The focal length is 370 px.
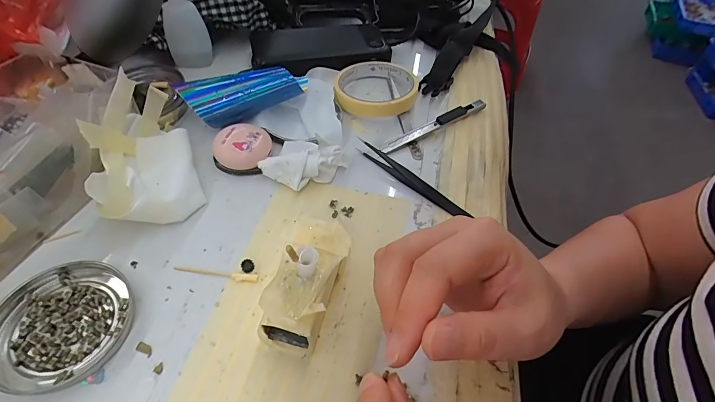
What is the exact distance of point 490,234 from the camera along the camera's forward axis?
18.2 centimetres

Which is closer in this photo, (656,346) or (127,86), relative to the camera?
(656,346)

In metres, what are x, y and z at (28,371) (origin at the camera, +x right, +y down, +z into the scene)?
(-0.187, 0.097, 0.212)

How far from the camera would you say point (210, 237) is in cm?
28.0

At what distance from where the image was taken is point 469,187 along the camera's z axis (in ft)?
1.067

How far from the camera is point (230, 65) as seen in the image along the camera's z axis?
1.423 ft

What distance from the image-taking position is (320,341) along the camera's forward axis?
0.775 ft

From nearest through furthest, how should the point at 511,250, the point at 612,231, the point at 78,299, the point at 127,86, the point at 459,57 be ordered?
1. the point at 511,250
2. the point at 78,299
3. the point at 127,86
4. the point at 612,231
5. the point at 459,57

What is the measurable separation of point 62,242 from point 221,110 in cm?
16.1

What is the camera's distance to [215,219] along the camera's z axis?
29.0 centimetres

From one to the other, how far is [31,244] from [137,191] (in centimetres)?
8.5

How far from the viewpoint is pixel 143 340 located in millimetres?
230

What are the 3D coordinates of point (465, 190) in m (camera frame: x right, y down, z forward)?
(0.093, -0.009, 0.322)

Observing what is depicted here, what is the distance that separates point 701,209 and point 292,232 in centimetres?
27.5

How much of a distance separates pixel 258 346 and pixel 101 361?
91 mm

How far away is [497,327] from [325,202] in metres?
0.179

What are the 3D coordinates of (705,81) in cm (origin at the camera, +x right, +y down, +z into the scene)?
(168.4, -58.1, 179.7)

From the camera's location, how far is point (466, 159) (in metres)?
0.347

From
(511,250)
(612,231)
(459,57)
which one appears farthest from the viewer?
(459,57)

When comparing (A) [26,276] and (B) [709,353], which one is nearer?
(B) [709,353]

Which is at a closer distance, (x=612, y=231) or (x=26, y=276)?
(x=26, y=276)

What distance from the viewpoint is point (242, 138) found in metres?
0.316

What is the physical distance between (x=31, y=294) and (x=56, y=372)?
0.061 m
